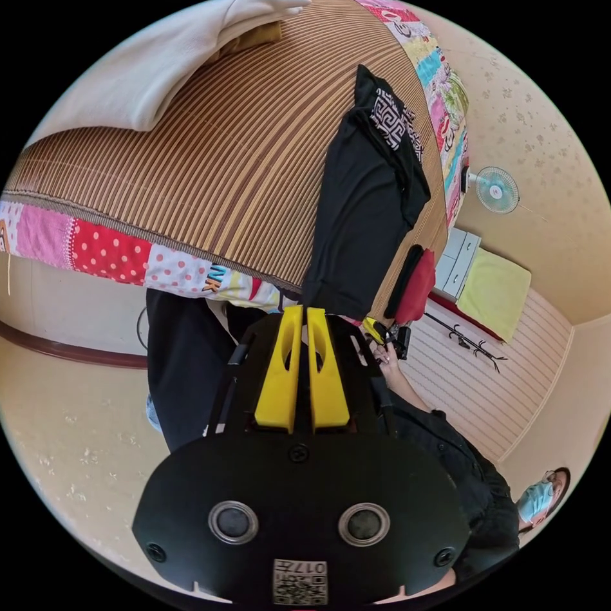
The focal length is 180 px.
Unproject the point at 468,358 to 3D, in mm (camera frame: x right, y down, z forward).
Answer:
(2124, 672, 1729)

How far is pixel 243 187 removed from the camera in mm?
201

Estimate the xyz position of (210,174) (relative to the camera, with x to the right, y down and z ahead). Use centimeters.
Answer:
(-11.2, -15.6, 16.7)

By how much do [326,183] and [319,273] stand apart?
17.1 centimetres

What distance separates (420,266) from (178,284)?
2.785 feet

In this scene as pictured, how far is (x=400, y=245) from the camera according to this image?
590 mm

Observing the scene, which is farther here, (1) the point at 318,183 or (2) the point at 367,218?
(2) the point at 367,218

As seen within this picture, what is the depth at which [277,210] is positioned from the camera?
25.0 cm

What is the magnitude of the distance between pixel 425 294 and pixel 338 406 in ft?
3.09

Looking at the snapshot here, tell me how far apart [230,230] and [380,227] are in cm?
38.1

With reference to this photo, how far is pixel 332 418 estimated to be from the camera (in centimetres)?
6.0

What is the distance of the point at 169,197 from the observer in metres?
0.15

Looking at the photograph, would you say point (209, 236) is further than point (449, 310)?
No

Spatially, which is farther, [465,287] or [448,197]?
[465,287]

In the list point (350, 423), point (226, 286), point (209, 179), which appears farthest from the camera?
point (226, 286)

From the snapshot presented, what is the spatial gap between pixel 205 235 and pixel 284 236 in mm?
124

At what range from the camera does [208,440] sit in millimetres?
45

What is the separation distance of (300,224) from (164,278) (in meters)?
0.22

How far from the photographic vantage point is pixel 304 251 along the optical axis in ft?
1.07

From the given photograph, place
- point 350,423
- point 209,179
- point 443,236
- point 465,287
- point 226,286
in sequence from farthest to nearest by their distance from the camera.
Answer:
1. point 465,287
2. point 443,236
3. point 226,286
4. point 209,179
5. point 350,423

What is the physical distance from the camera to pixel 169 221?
0.532 ft

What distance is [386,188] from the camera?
375 millimetres

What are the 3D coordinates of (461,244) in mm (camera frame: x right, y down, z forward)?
(1841, -737, 1616)
